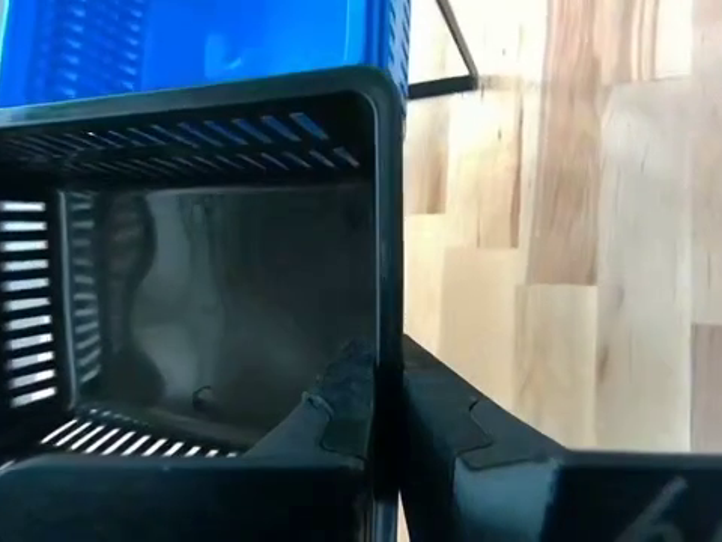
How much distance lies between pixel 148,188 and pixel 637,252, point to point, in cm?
25 centimetres.
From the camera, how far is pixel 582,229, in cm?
28 centimetres.
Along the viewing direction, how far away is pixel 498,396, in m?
0.29 metres.
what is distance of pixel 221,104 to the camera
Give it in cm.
10 centimetres.
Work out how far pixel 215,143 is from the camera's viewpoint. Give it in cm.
12 centimetres.
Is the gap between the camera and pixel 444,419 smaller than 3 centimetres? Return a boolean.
False
